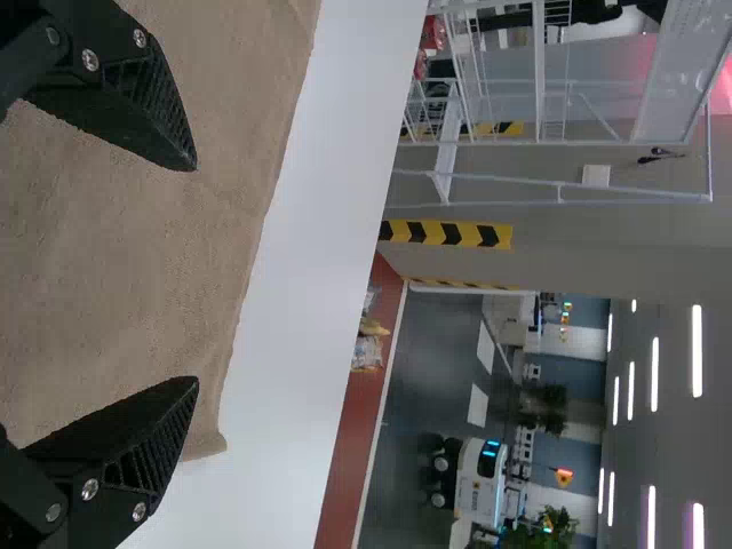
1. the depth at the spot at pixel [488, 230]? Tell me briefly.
227 centimetres from the camera.
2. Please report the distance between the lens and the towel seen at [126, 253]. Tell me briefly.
Roughly 27 centimetres from the viewpoint.
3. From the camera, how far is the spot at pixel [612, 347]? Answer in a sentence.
It's 1003 centimetres away.
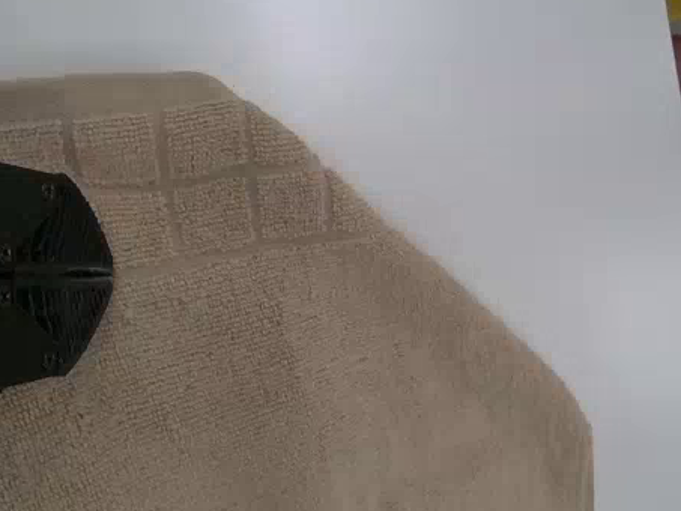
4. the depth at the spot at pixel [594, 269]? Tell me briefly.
38 centimetres from the camera.
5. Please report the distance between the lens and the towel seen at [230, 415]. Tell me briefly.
Roughly 22 centimetres from the viewpoint.
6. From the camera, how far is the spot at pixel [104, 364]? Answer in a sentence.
It's 20 centimetres away.
